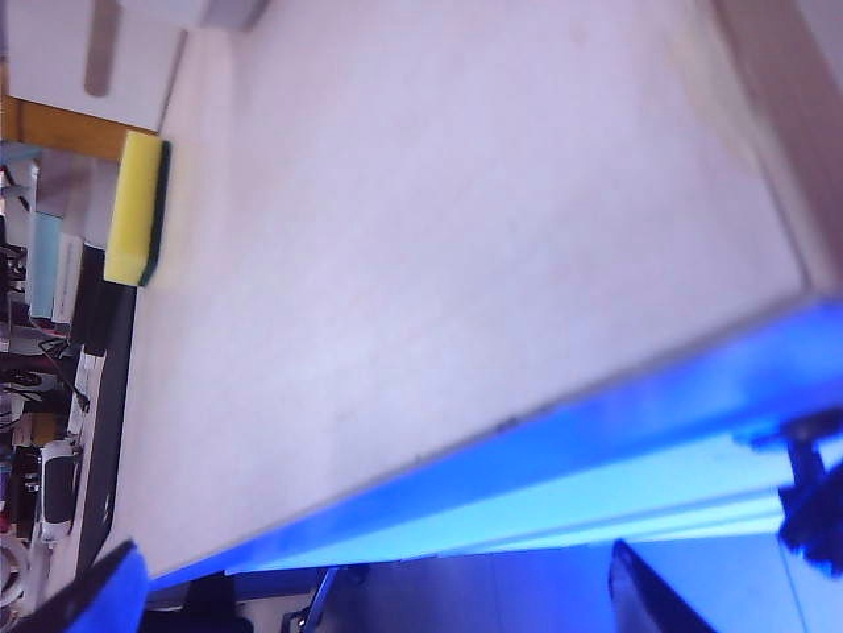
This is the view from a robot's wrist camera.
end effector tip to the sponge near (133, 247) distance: 41.9 centimeters
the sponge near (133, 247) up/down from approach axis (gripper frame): down by 11.0 centimeters
